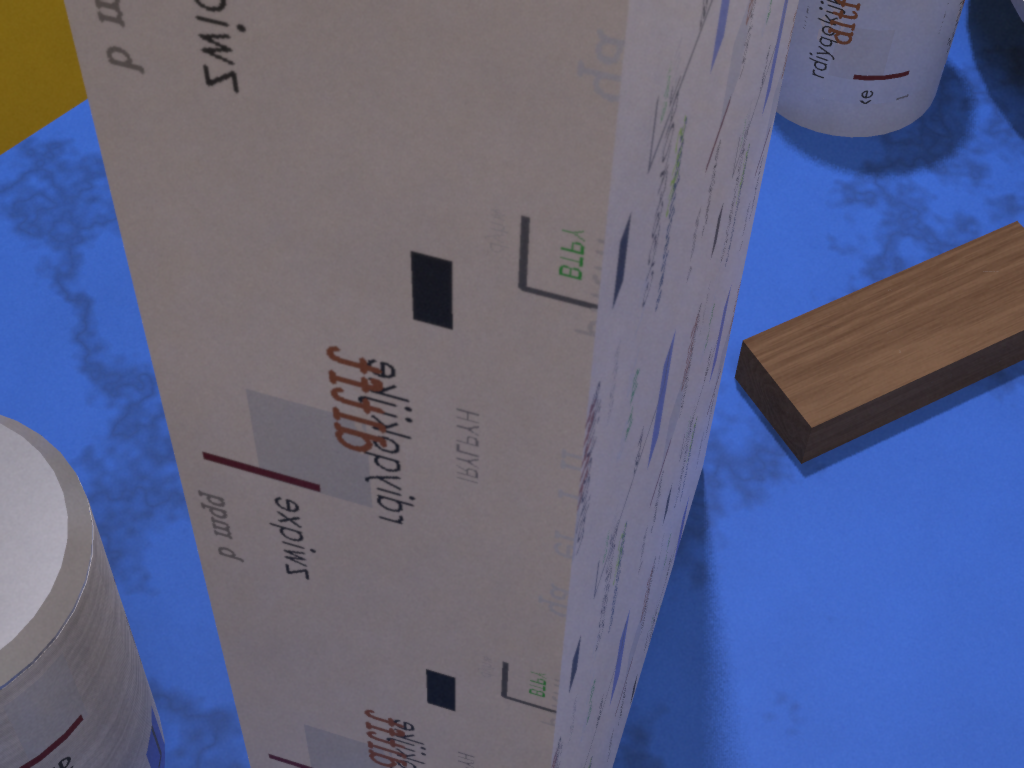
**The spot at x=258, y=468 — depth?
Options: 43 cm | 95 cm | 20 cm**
20 cm

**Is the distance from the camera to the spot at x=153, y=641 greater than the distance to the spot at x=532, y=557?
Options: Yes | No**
Yes

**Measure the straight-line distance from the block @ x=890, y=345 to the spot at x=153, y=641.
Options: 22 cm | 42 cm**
22 cm

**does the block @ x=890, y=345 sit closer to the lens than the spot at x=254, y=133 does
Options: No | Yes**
No

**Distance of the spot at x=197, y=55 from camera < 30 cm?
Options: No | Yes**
Yes

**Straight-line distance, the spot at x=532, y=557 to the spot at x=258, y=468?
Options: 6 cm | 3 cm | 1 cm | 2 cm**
3 cm

